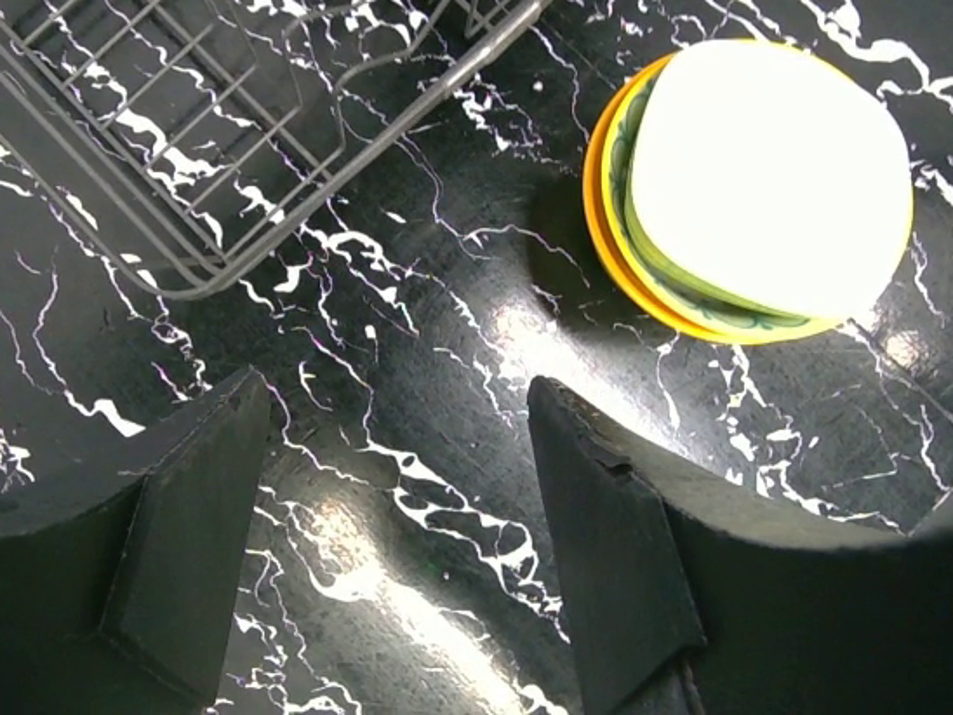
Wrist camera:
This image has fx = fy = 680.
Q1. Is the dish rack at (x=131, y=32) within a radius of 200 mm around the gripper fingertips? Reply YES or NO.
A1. NO

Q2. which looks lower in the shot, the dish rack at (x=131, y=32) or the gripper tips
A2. the gripper tips

